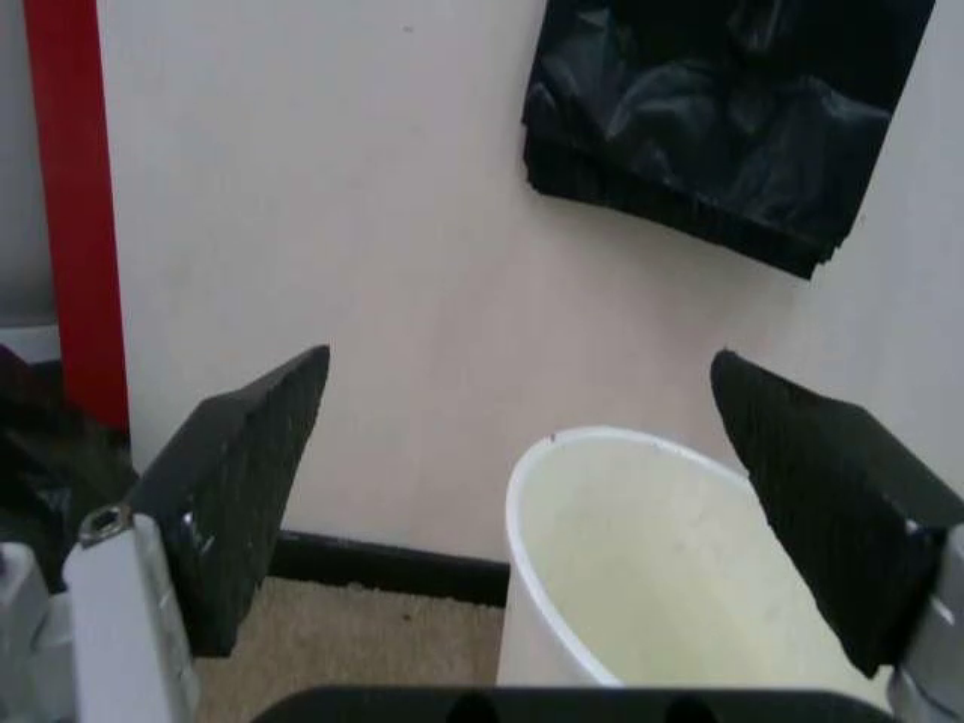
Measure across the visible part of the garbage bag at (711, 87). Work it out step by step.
Actual span ≈ 31.4 cm
Edge pixels: (541, 32), (882, 143)
Span in the image = √((882 − 541)² + (143 − 32)²) = 359 px
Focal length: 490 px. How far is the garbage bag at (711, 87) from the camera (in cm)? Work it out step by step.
Depth = focal length × actual span / span in the image = 490 × 31.4 / 359 = 42.9 cm
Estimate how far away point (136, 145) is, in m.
0.474
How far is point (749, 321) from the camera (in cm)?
55.4
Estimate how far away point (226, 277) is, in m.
0.515
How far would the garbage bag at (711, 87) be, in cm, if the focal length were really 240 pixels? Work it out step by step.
Depth = focal length × actual span / span in the image = 240 × 31.4 / 359 = 21.0 cm
